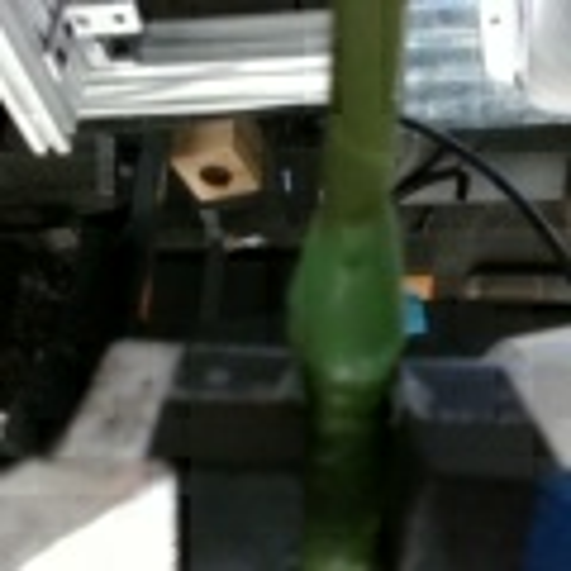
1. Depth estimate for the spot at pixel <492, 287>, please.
208.3 centimeters
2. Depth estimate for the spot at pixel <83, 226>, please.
117.3 centimeters
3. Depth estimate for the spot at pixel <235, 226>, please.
195.9 centimeters
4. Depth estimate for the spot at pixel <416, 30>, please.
50.0 centimeters
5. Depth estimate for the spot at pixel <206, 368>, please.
7.1 centimeters
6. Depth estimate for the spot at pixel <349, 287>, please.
6.5 centimeters
